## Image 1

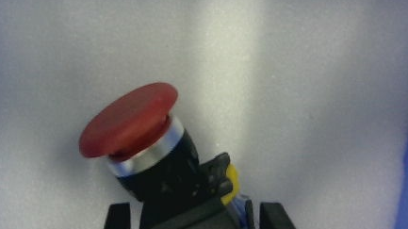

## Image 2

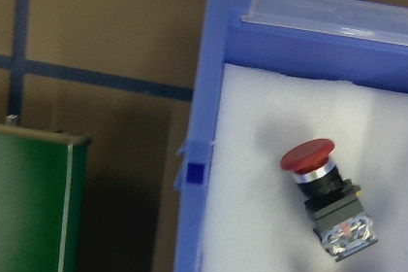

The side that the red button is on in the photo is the right.
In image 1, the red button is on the left.
